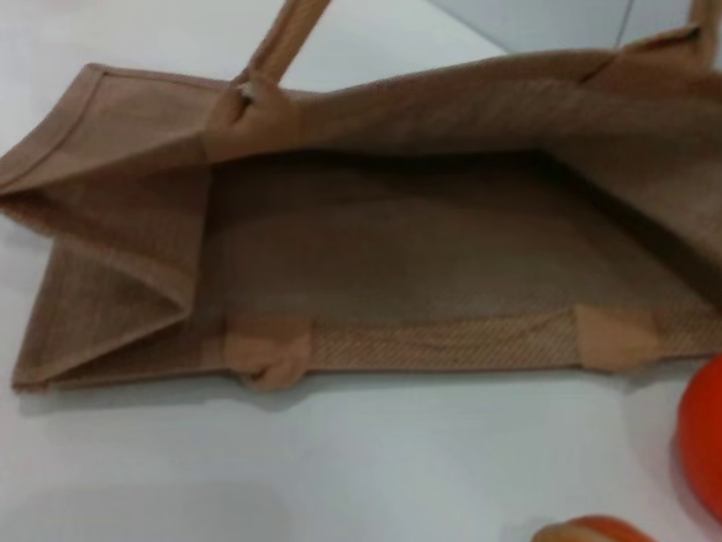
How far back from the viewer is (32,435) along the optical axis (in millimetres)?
278

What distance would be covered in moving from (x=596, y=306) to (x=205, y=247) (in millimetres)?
183

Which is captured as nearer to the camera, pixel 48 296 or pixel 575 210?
pixel 48 296

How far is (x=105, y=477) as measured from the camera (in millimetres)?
268

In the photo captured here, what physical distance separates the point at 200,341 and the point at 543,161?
23.0 centimetres

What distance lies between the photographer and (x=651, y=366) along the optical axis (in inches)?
13.34

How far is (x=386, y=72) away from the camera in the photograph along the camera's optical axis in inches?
20.25

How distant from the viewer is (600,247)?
0.38 metres

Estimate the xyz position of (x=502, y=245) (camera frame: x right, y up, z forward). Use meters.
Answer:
(0.071, 0.013, 0.373)

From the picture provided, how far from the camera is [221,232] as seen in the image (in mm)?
359

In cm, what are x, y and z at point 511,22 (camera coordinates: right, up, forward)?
(10.5, 17.3, 52.6)

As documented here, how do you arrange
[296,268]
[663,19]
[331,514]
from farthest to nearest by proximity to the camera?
[663,19] → [296,268] → [331,514]

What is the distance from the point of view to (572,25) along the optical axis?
1.609 ft

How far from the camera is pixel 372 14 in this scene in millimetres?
584

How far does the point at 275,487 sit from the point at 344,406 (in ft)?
0.15

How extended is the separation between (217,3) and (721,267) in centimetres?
43.2

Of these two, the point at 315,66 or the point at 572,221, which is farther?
the point at 315,66

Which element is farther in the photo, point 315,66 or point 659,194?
point 315,66

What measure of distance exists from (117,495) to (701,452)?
8.11 inches

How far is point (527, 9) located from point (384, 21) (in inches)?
4.53

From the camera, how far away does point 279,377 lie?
29.8 centimetres

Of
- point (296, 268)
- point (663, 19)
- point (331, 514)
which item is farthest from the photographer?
point (663, 19)

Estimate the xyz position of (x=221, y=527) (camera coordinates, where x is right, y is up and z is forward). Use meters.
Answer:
(-0.048, -0.088, 0.257)
